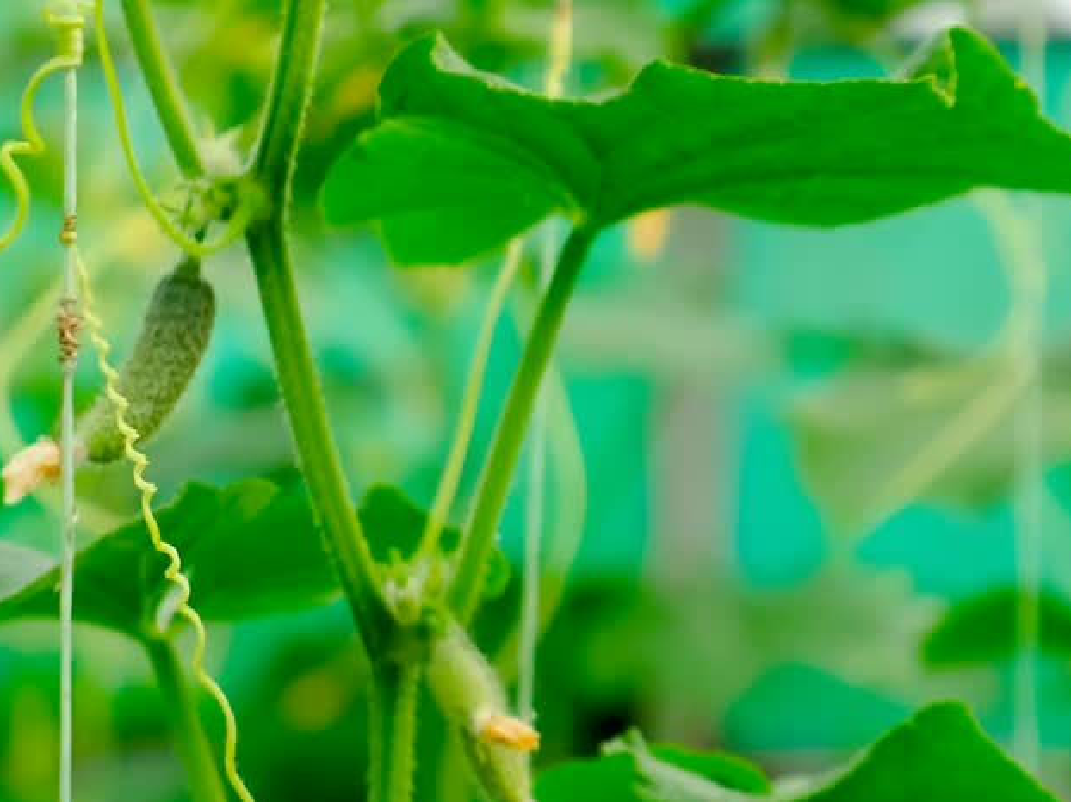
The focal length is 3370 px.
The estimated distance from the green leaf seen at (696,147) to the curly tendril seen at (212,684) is 13.5 cm.
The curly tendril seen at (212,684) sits 58.5 cm from the camera.
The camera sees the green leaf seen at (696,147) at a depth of 61.6 cm.
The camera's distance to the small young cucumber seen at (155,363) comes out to 58.6 cm.
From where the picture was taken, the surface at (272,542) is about 66.7 cm away.
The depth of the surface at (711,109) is 59.9 cm.
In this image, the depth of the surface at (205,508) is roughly 65.1 cm.
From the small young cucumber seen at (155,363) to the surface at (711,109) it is 11.0 cm.
